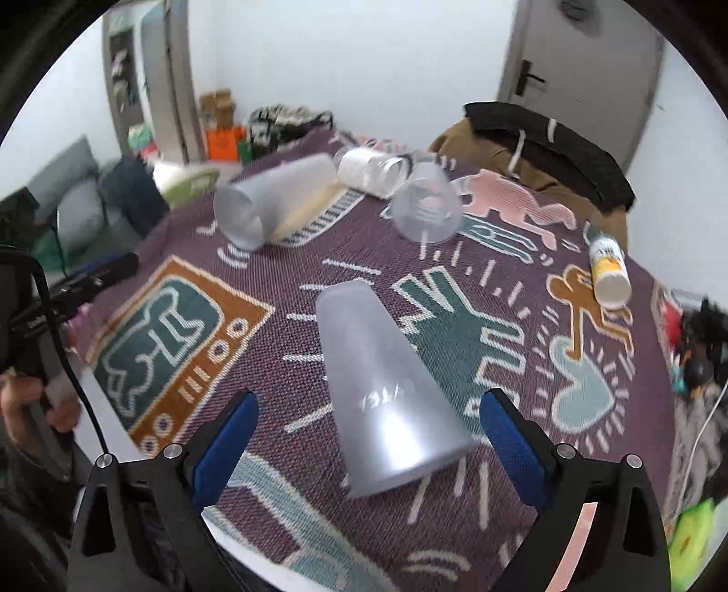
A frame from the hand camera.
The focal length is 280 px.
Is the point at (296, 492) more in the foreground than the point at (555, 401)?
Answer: Yes.
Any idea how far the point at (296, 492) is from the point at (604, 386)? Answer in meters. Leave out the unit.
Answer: 0.330
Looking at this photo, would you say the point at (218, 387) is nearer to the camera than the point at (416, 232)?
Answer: Yes.
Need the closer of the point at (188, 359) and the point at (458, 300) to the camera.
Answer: point at (188, 359)
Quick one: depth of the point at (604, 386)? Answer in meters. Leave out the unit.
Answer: 0.228
